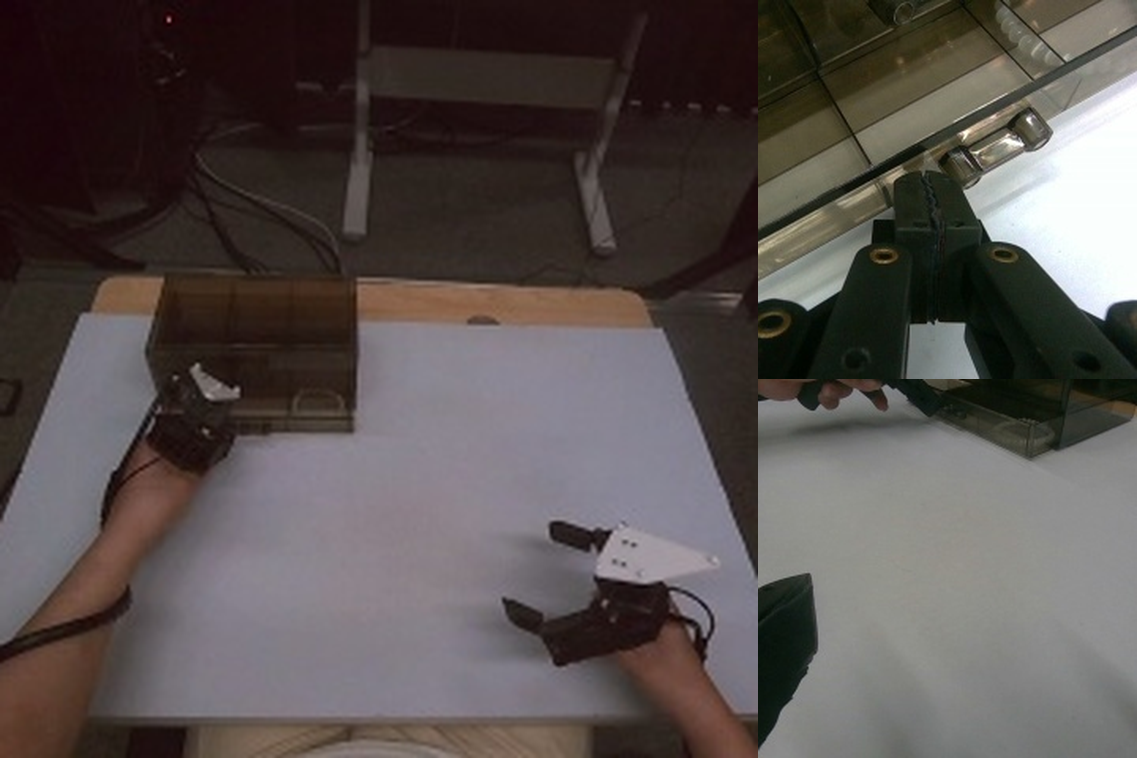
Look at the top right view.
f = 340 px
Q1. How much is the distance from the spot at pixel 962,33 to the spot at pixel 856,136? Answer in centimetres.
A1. 6.3 cm

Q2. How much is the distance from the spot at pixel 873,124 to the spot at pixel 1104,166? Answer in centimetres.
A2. 8.3 cm

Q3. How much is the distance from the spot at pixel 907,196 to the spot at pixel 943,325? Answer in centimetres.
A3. 4.9 cm

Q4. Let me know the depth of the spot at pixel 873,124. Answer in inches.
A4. 5.1 in

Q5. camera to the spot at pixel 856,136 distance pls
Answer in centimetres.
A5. 12.8 cm

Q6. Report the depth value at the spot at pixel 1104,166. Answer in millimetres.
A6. 127 mm

